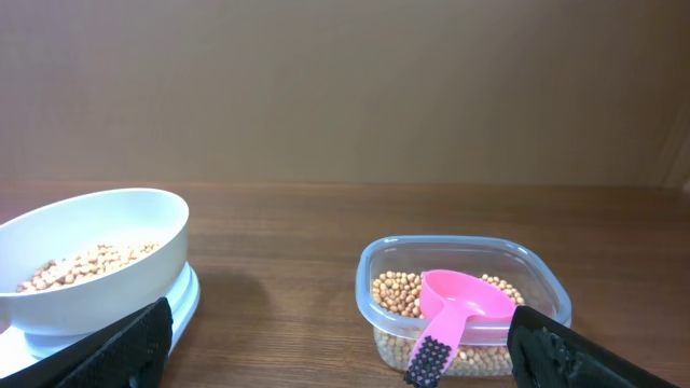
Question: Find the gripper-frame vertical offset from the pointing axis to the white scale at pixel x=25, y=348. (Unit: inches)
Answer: down by 6.5in

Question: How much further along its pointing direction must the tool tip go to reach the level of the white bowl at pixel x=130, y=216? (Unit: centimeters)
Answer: approximately 26.2cm

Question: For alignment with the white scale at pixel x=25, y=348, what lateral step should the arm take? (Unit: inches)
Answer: left by 10.3in

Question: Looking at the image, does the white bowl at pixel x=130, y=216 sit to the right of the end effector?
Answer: no

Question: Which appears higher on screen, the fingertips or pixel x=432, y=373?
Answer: the fingertips

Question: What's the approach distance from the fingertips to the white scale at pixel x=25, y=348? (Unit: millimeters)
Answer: approximately 134mm

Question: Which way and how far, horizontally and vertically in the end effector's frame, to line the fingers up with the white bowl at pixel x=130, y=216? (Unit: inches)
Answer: left by 9.1in; down by 4.3in

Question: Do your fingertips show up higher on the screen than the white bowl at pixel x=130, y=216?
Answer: no

